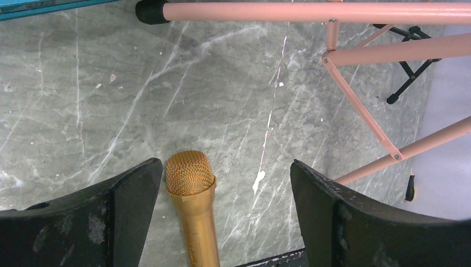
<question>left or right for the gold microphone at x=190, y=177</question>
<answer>left</answer>
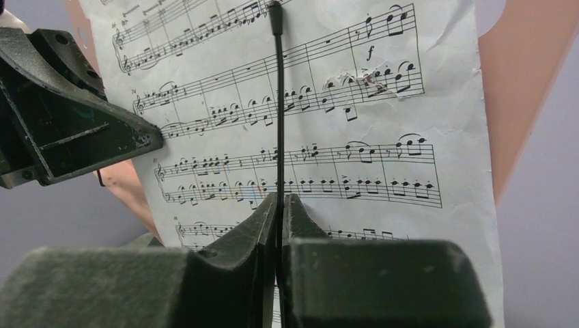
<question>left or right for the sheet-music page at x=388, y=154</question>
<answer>right</answer>
